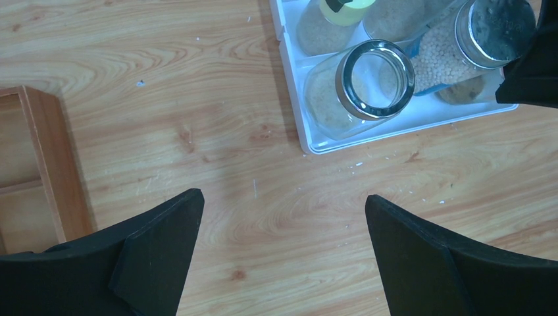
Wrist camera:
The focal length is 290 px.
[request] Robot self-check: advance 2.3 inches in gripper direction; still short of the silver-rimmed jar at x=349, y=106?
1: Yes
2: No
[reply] 1
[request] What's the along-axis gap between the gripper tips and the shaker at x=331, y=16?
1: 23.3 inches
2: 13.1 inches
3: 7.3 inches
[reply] 3
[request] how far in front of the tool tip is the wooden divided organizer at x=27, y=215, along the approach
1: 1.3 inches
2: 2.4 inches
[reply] 2
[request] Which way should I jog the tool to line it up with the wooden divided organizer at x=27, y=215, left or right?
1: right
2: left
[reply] 2
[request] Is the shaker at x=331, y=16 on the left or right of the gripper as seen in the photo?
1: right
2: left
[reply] 1
